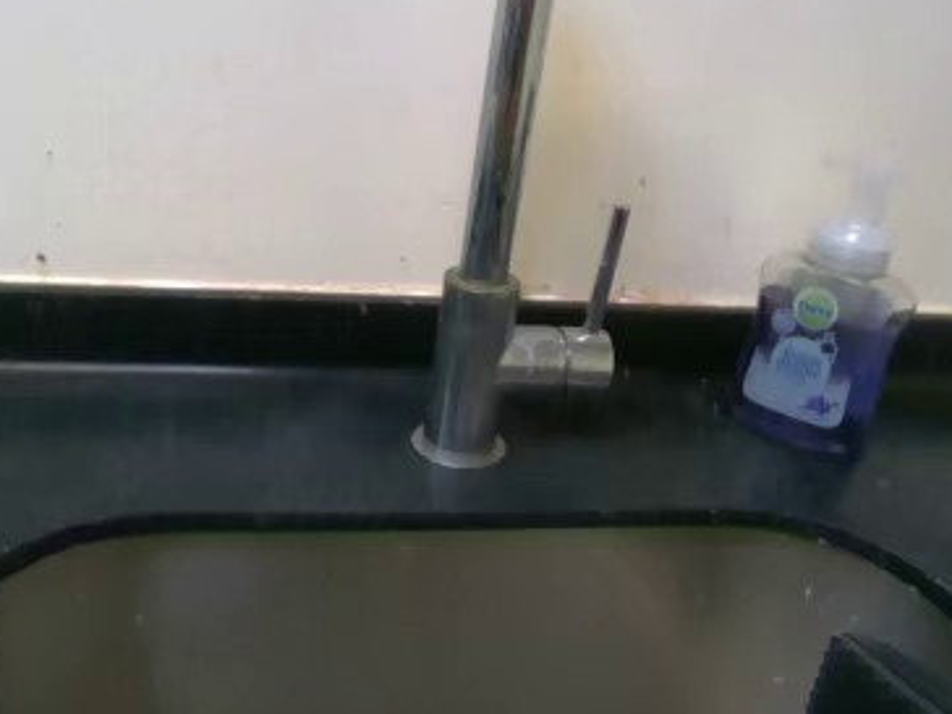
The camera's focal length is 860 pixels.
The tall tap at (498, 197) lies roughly 30 centimetres from the fingertips.
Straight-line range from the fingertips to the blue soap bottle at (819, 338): 43 centimetres.
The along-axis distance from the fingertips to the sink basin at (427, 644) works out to 20 centimetres.
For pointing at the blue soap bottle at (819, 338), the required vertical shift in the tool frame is down.
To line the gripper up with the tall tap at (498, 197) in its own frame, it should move 4 centimetres right and 4 centimetres down.
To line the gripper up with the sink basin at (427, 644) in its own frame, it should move 1 centimetre right and 20 centimetres down.
